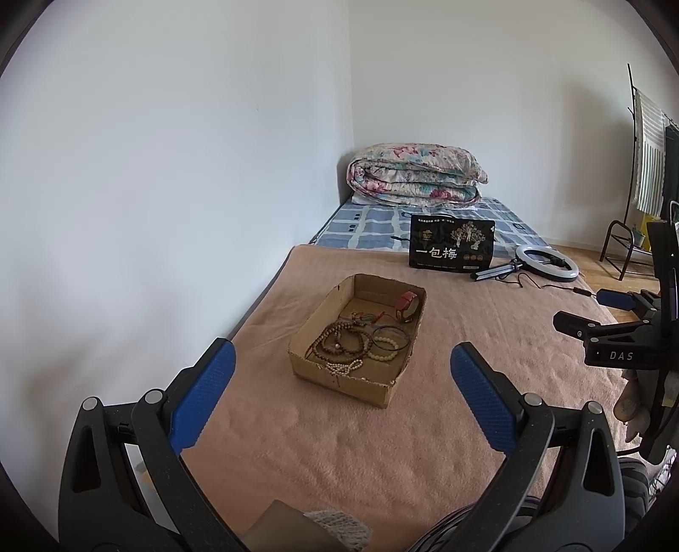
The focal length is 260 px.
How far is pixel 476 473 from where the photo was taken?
0.745 feet

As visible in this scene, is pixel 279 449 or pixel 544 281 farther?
pixel 544 281

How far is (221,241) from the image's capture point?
0.468 m

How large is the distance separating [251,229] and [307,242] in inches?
14.49

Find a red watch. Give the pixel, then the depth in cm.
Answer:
[406,302], 48.0 cm

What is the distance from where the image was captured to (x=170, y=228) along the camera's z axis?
1.094ft

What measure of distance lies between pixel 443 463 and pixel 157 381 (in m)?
0.430

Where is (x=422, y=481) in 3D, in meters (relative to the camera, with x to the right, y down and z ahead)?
(0.103, 0.267, 0.234)

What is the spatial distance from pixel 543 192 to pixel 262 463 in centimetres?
221.0

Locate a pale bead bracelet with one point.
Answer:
(384, 348)

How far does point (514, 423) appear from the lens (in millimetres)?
60

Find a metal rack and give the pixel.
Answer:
(628, 251)

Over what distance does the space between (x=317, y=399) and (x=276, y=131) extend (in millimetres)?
637

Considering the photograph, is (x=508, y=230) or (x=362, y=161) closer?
(x=508, y=230)

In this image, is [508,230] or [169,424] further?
[508,230]

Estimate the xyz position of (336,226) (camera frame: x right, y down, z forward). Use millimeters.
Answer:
(-17, -174, 1091)

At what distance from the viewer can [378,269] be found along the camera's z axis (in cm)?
71.1

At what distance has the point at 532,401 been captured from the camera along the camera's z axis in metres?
0.065

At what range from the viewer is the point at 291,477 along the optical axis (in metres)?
0.249

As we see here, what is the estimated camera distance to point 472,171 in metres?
1.122

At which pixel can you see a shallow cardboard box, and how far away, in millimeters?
[340,378], 337 millimeters
